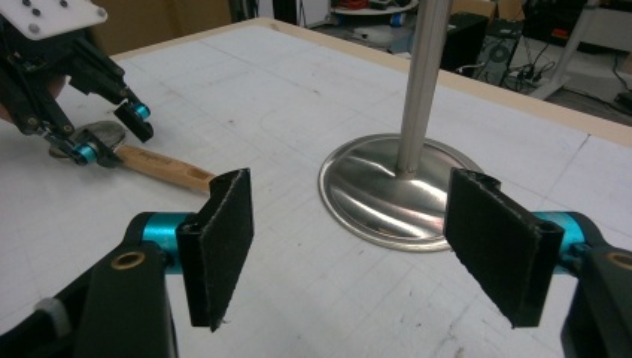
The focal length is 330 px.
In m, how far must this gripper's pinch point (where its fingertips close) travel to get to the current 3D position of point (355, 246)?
0.129

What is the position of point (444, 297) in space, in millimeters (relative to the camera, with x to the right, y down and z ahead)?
(81, 74, 202)

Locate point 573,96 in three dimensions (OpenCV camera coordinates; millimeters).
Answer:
(1384, -442, 1728)

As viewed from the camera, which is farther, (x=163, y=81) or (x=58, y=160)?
(x=163, y=81)

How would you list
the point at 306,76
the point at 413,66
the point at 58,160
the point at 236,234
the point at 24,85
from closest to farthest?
the point at 236,234, the point at 413,66, the point at 24,85, the point at 58,160, the point at 306,76

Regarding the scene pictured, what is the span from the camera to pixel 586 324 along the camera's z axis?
62mm

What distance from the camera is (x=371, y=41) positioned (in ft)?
8.178

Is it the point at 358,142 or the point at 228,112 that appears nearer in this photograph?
the point at 358,142

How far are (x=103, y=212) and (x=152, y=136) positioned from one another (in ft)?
0.295

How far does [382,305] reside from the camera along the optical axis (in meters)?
0.200

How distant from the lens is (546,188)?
27.3cm

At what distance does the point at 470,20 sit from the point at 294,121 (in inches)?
65.34

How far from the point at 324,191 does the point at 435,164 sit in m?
0.103

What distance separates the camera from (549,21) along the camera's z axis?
2.323 metres

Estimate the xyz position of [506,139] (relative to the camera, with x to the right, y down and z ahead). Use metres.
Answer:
(0.194, -0.040, 0.329)

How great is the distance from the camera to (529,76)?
1.822 m

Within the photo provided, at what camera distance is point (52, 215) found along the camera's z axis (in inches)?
10.44

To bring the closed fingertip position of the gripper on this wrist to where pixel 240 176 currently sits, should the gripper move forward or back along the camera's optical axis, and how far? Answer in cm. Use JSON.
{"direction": "back", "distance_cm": 2.0}

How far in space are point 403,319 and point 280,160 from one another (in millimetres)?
179

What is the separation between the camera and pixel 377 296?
20.4 cm

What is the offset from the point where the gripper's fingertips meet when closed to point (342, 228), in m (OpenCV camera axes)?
(0.011, 0.032, 0.134)

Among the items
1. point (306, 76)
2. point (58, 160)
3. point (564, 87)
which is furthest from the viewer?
point (564, 87)

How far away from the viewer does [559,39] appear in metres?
2.312

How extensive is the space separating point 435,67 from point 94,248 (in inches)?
10.77

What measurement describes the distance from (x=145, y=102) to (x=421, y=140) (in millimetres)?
349

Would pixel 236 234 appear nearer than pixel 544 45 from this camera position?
Yes

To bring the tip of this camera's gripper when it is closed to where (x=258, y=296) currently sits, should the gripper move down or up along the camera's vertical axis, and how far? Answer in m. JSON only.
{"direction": "down", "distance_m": 0.068}
